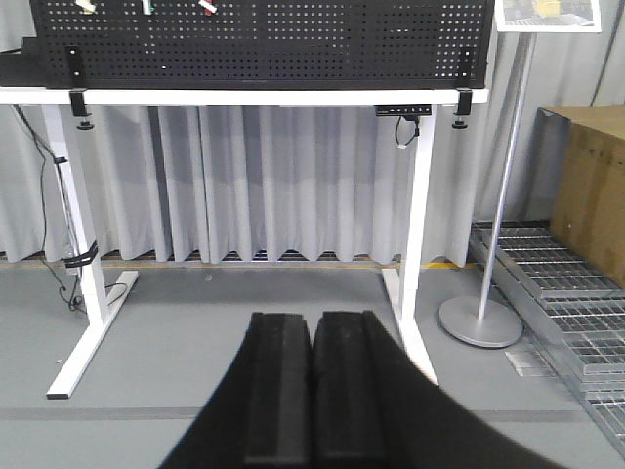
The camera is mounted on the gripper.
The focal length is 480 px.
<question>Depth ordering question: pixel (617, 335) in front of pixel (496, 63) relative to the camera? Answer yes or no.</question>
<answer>Yes</answer>
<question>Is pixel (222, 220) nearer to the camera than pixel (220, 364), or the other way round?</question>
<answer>Pixel (220, 364)</answer>
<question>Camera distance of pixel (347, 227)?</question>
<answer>6.6 feet</answer>
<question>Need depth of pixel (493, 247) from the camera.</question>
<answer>5.2 feet</answer>
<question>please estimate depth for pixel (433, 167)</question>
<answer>6.3 feet</answer>
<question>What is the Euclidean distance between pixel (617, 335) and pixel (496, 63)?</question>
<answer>3.4 feet</answer>
